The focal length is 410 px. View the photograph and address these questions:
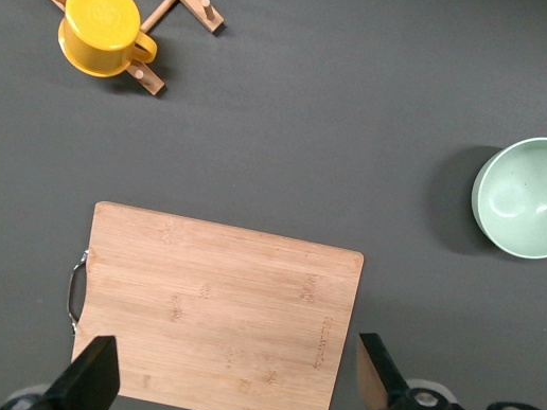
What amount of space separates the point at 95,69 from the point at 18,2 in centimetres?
16.0

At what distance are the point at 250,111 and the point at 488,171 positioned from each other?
280 millimetres

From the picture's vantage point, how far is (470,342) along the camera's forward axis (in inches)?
20.89

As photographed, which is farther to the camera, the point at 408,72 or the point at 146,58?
the point at 408,72

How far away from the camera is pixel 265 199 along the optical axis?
1.669 ft

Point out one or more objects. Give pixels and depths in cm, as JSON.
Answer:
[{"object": "board", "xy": [215, 313], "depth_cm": 51.1}]

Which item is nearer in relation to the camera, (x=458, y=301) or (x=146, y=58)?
(x=146, y=58)

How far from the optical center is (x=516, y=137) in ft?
1.668

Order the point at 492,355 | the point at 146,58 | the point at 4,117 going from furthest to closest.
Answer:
the point at 492,355, the point at 4,117, the point at 146,58

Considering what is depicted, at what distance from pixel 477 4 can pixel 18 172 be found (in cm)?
59.4

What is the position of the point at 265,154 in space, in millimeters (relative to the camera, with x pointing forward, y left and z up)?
(504, 10, 62)

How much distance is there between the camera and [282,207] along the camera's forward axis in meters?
0.510

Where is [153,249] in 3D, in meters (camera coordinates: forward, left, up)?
(0.500, 0.148, -0.055)

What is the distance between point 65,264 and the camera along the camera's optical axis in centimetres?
51.1

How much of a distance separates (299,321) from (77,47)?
39.2cm

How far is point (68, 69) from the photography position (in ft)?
1.606

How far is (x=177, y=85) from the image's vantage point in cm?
49.4

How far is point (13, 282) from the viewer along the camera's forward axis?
51.1cm
